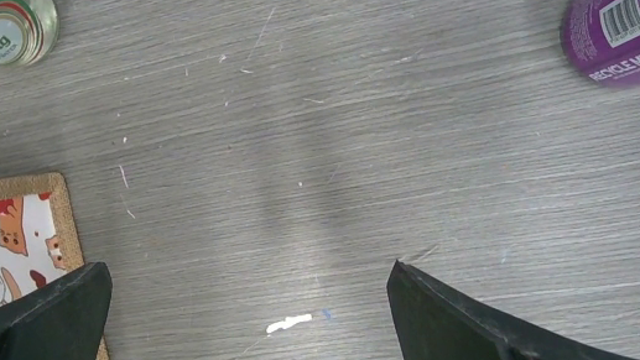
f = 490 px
Input: how much further does the gripper need to advance to be level with the purple can
Output: Something like 127 millimetres.
